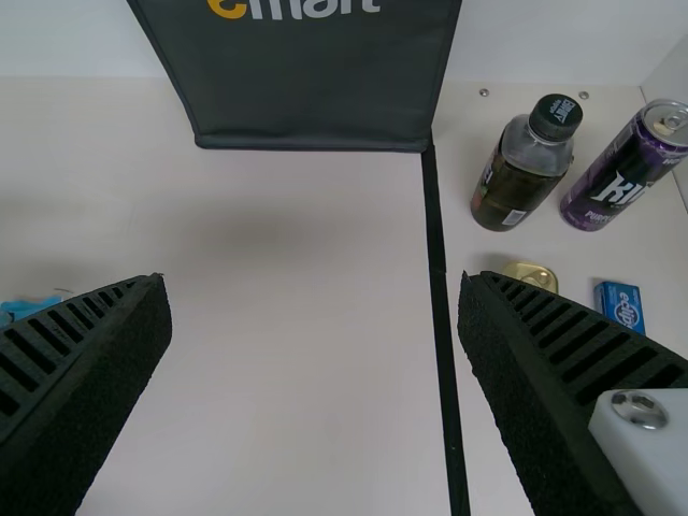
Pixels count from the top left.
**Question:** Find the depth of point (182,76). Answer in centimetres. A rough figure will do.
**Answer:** 45 cm

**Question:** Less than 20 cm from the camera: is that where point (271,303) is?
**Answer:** No

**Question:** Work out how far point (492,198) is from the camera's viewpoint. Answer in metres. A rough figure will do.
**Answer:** 0.45 m

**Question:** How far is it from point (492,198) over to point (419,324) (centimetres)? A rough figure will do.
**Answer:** 15 cm

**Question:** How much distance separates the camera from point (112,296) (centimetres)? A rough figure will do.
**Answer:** 10 cm

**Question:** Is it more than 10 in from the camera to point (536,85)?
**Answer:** Yes

